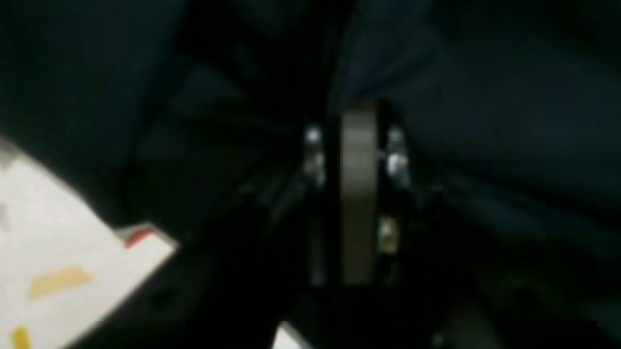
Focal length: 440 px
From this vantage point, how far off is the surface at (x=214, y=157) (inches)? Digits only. 4.4
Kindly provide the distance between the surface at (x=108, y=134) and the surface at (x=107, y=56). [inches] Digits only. 0.7
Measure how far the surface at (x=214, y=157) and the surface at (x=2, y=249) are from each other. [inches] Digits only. 2.4
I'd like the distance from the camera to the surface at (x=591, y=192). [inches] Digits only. 4.7
